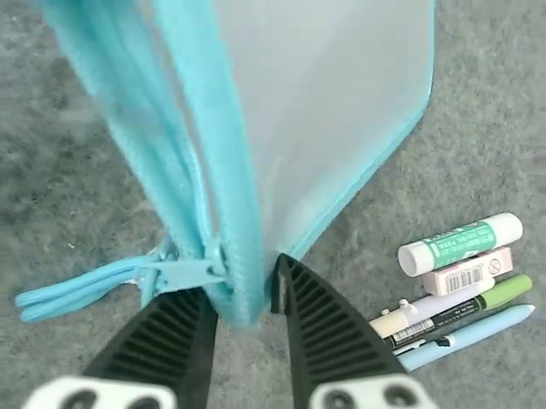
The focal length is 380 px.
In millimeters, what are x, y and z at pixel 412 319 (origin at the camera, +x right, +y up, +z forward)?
(83, -72, 244)

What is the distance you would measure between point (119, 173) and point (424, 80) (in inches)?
6.95

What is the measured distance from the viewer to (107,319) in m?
0.200

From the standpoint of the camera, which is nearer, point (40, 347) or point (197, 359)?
point (197, 359)

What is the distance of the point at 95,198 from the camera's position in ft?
0.646

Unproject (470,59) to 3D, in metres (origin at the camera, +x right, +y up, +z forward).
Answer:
(0.123, 0.095, 0.250)

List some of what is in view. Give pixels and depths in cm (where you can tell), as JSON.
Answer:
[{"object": "eraser", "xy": [468, 271], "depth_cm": 24.8}, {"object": "pouch", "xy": [324, 112]}]

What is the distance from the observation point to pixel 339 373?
0.083 metres

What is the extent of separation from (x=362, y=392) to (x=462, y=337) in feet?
0.697

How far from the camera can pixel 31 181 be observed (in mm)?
189

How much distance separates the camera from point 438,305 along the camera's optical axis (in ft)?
0.815

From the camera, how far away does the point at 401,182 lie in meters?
0.240

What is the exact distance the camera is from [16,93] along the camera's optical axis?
187 millimetres

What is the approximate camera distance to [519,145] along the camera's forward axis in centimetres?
26.4

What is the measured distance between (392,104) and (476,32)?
0.335 feet

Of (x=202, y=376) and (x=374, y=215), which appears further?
(x=374, y=215)

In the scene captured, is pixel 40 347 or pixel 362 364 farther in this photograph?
pixel 40 347

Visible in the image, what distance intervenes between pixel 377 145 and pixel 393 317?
0.358ft
